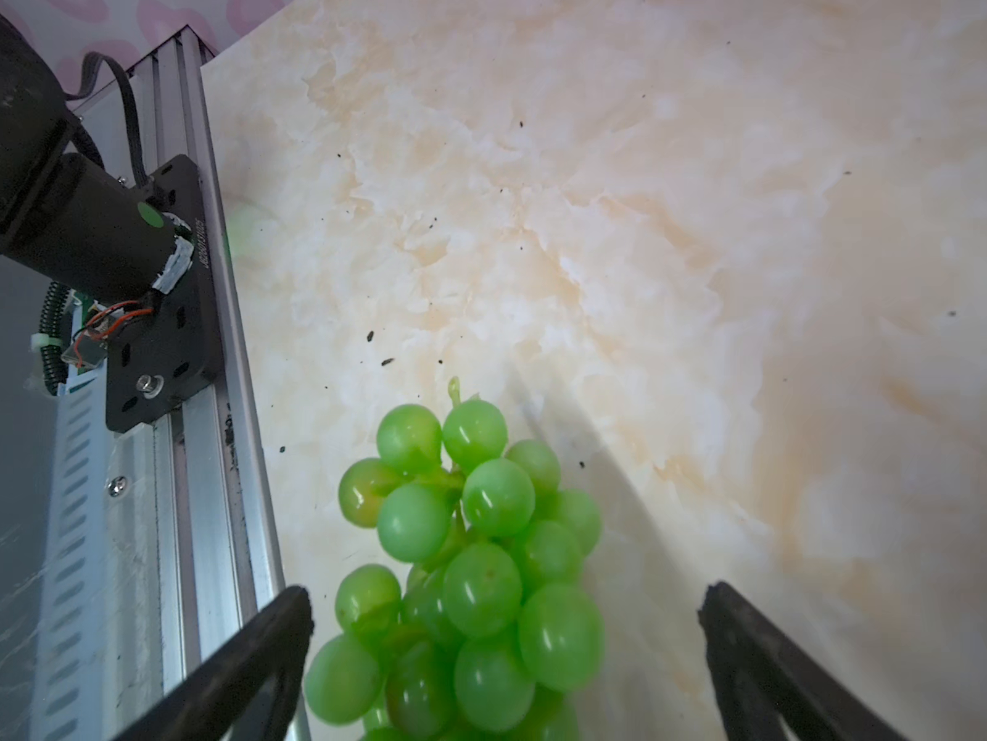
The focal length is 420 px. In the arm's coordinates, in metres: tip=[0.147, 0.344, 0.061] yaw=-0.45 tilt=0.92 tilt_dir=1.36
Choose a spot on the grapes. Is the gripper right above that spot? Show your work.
Grapes: pixel (477, 578)
Going straight down, the gripper lands at: (497, 608)
Offset right in the image ≈ -0.002 m
Offset up in the image ≈ 0.006 m
Image right, in the arm's axes = (cos(yaw), sin(yaw)) = (cos(-0.45), sin(-0.45)) = (0.900, -0.435)
Image up, in the arm's axes = (-sin(yaw), cos(yaw)) = (0.435, 0.900)
Move = offset right × image right + offset up × image up = -0.002 × (0.900, -0.435) + 0.006 × (0.435, 0.900) = (0.001, 0.006) m
New position = tip + move = (0.147, 0.344) + (0.001, 0.006) = (0.148, 0.350) m
Length of the move = √(0.001² + 0.006²) = 0.006 m
Lined up (within 0.02 m)? 0.006 < 0.02, so yes
